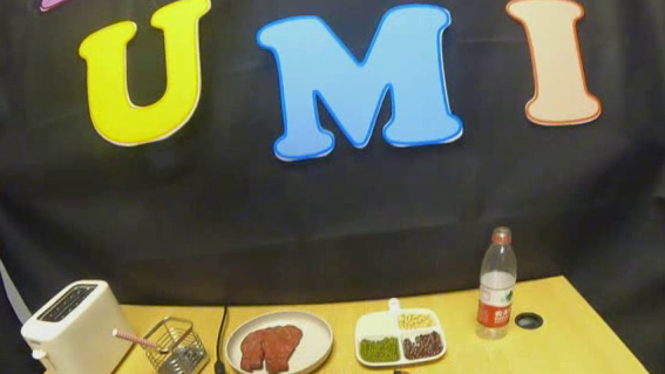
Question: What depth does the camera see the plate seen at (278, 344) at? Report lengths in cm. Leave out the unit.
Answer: 63.1

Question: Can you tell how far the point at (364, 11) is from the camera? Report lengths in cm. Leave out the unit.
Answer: 61.7

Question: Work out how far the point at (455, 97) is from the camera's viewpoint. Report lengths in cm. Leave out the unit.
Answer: 64.5

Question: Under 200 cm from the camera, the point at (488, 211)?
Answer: Yes.

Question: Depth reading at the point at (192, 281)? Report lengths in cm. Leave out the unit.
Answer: 78.6

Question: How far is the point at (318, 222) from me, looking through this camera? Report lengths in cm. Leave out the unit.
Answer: 72.8

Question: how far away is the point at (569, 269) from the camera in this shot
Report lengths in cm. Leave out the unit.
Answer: 71.0

